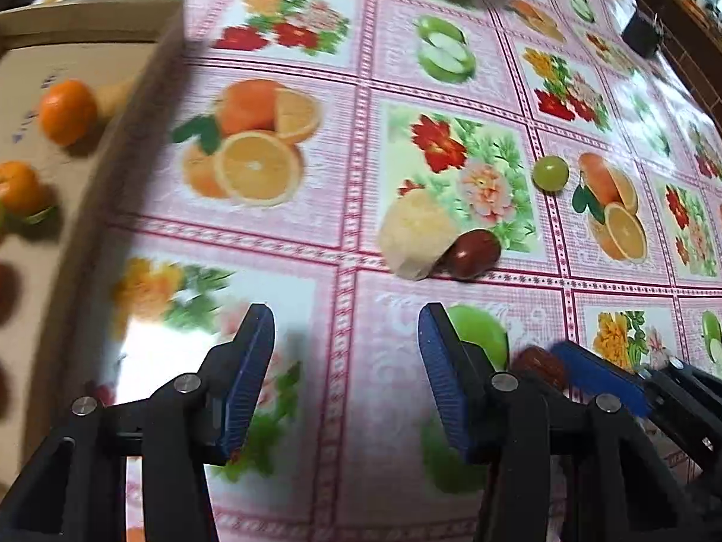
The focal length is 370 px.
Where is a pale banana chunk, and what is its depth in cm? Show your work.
Location: (417, 231)
Edge pixels: (389, 266), (437, 203)
Span in the image = √((437 − 389)² + (266 − 203)²) = 79 px
Actual span ≈ 3.5 cm
Depth = focal length × actual span ÷ span in the image = 370 × 3.5 ÷ 79 = 16.4 cm
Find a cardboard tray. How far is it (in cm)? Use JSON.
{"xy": [104, 27], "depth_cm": 20.0}
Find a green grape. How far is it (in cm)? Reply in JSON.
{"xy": [549, 175], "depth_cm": 19.6}
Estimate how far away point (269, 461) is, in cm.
11.7
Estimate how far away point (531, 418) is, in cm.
6.2
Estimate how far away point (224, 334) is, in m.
0.140
